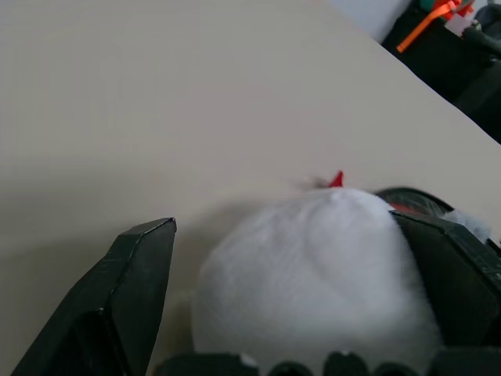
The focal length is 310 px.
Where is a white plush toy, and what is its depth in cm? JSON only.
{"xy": [315, 278], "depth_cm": 7.6}
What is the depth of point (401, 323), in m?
0.07
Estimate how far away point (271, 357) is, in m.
0.07
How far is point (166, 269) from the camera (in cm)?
9.0
